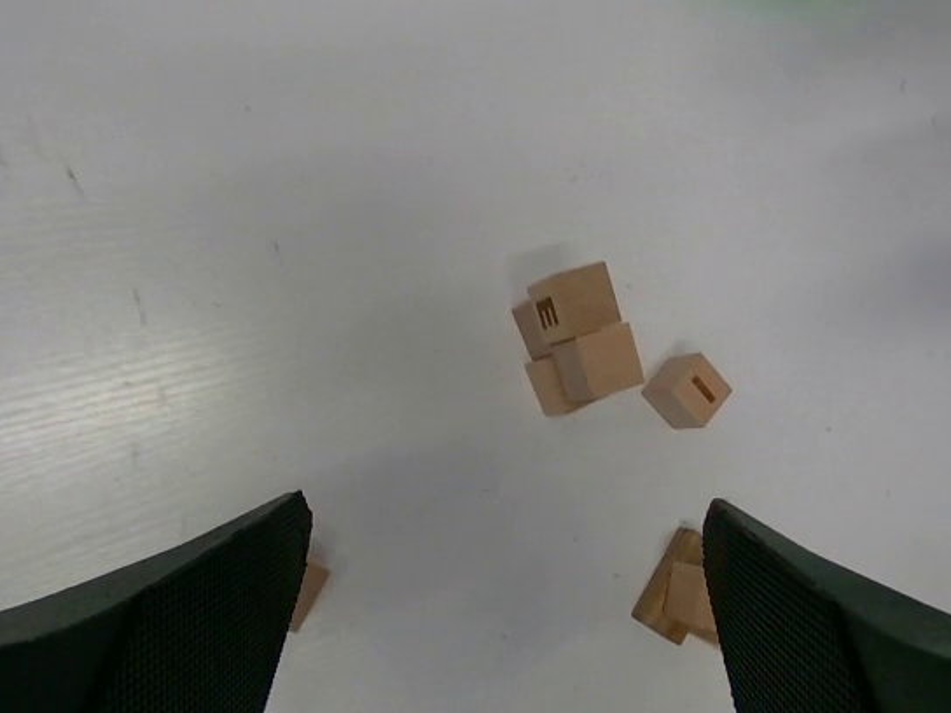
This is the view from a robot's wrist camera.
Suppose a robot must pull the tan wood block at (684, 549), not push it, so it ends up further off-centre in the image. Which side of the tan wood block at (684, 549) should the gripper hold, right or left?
Right
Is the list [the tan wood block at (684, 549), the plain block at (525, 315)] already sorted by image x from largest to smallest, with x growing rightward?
Yes
